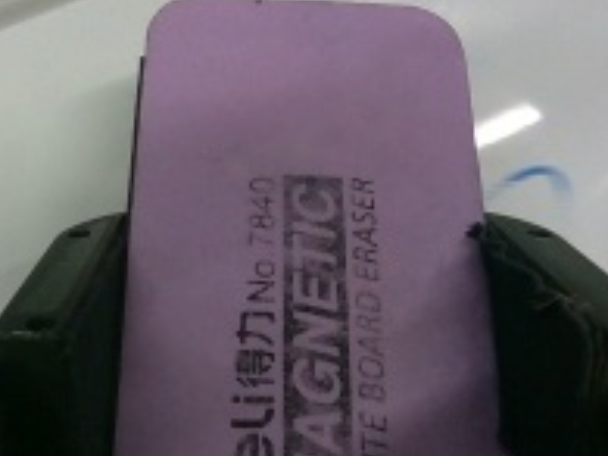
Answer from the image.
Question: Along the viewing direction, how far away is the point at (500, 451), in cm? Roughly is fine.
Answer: The camera is 8cm from the point at (500, 451).

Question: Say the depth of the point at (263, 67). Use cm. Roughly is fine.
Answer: It's roughly 10cm from the lens.

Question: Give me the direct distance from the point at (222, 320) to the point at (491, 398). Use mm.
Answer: My estimate is 34mm.

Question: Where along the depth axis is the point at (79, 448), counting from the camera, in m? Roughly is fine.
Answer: Maybe 0.07m.

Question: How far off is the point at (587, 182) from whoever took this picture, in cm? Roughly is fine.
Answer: I'd say 13cm.

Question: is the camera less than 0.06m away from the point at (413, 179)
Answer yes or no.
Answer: no

